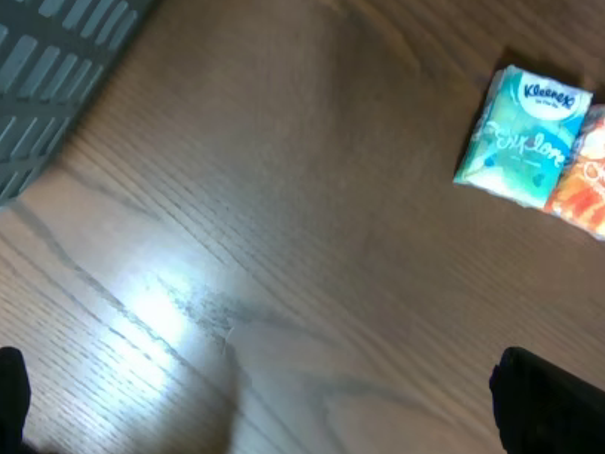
For the teal tissue pack near x=516, y=156, the width is 0.054 meters.
The estimated depth of the teal tissue pack near x=516, y=156 from the camera is 0.283 meters.
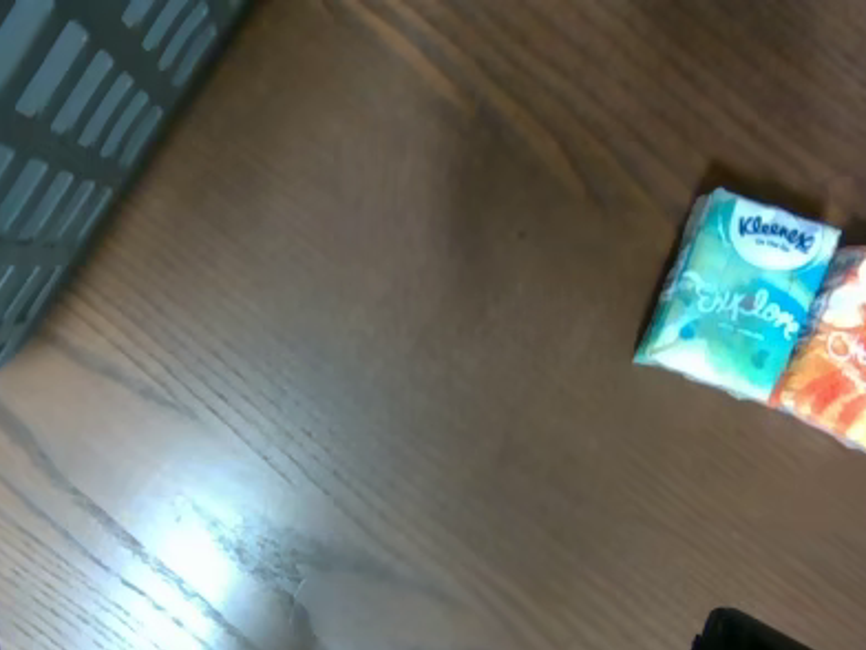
The estimated depth of the teal tissue pack near x=727, y=323 from the camera is 0.284 meters.
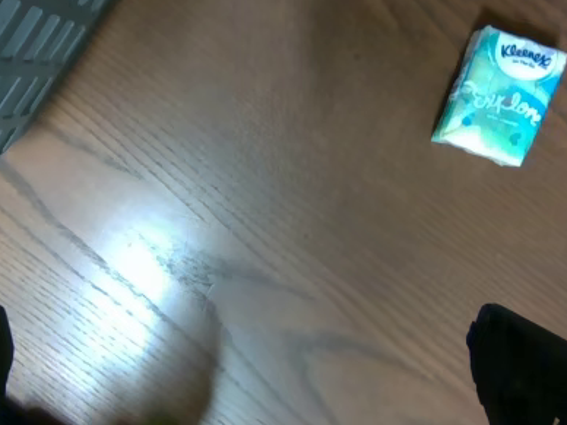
The estimated depth of the teal tissue pack near x=513, y=67 from the camera is 0.280 meters.
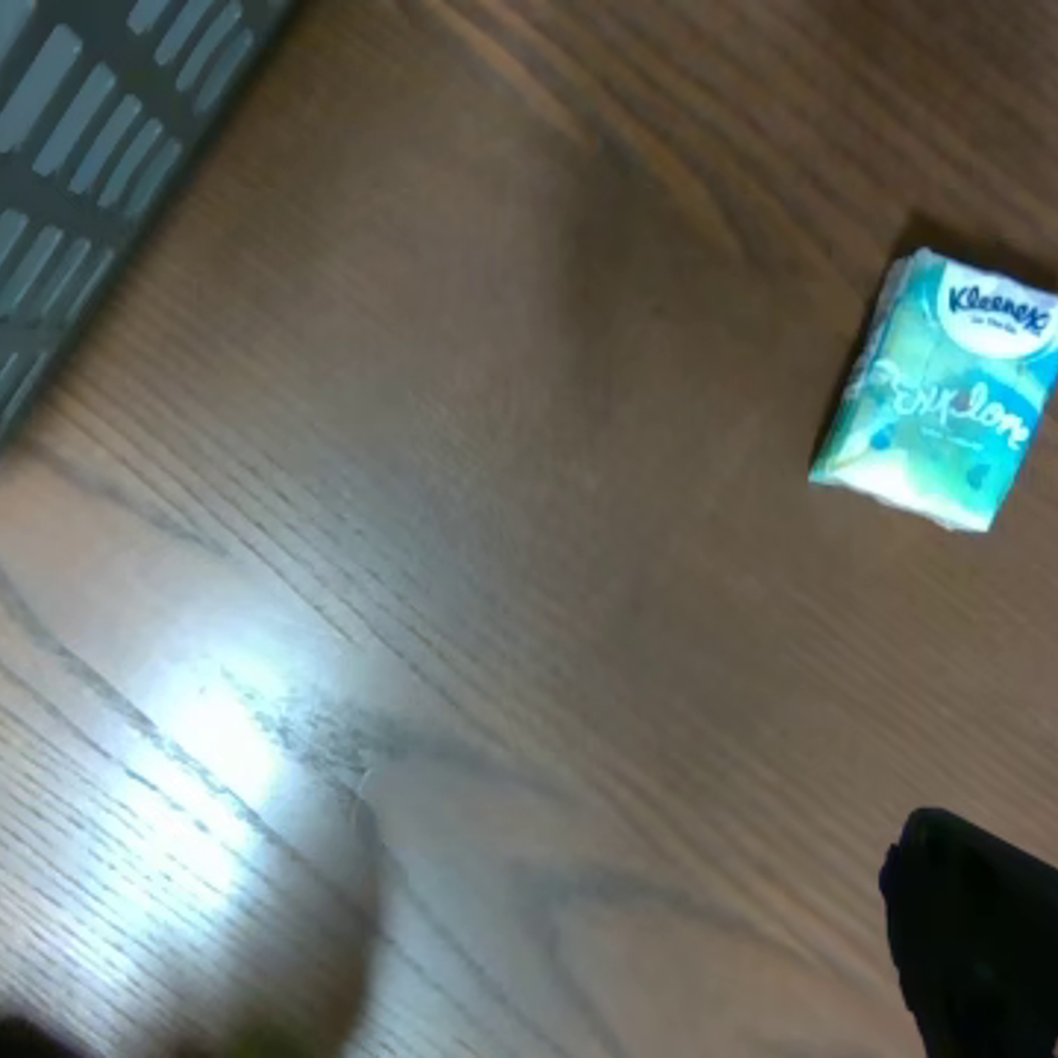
The estimated depth of the teal tissue pack near x=974, y=333 from the camera is 0.280 meters.
